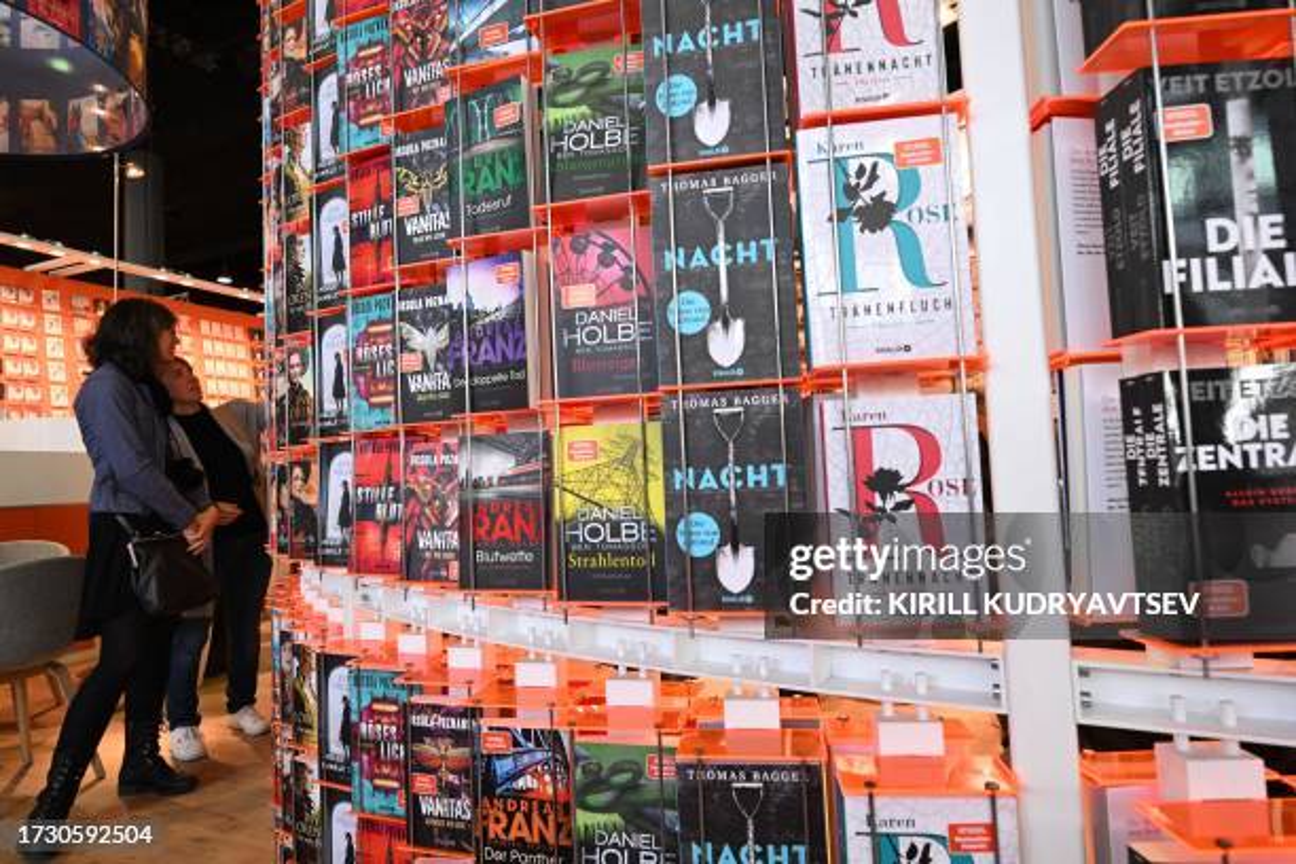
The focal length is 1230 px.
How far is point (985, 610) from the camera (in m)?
1.16
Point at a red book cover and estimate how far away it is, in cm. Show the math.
Pixel: (371, 221)
Opposite edges: (369, 284), (373, 157)
Span in the image = sqrt((373 - 369)^2 + (284 - 157)^2) = 127 px
Physical span: about 17.7 cm
Depth = focal length * physical span / span in the image = 1230 * 17.7 / 127 = 171.4 cm
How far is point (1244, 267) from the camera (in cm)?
106.0
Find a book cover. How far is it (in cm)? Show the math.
Pixel: (884, 242)
Opposite edges: (877, 121), (892, 358)
Span in the image = sqrt((892 - 877)^2 + (358 - 121)^2) = 237 px
Physical span: about 23.1 cm
Depth = focal length * physical span / span in the image = 1230 * 23.1 / 237 = 119.9 cm
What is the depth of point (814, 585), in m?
1.22
